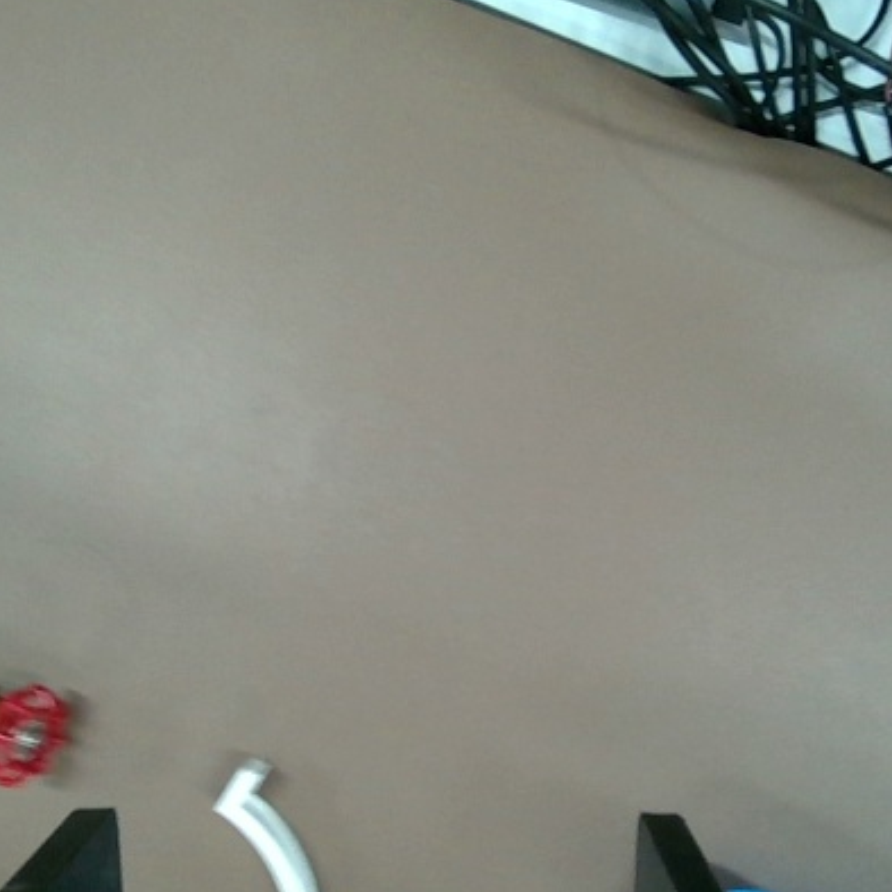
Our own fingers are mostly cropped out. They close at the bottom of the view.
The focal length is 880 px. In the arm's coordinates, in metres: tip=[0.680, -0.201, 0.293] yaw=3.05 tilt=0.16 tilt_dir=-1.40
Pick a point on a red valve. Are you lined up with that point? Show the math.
Red valve: at (26, 732)
Going straight down, the gripper lands at: (439, 683)
Error right in the picture ≈ -0.204 m
Error up in the picture ≈ -0.018 m
Picture right, in the arm's axes = (cos(yaw), sin(yaw)) = (cos(3.05), sin(3.05)) = (-0.996, 0.091)
Picture up, in the arm's axes = (-sin(yaw), cos(yaw)) = (-0.091, -0.996)
Move = error right × picture right + error up × picture up = -0.204 × (-0.996, 0.091) + (-0.018) × (-0.091, -0.996) = (0.205, -0.001) m
Goal = tip + move = (0.680, -0.201) + (0.205, -0.001) = (0.885, -0.202) m
Distance to move = √(0.205² + (-0.001)²) = 0.205 m
Lined up (within 0.02 m)? 0.205 ≥ 0.02, so no
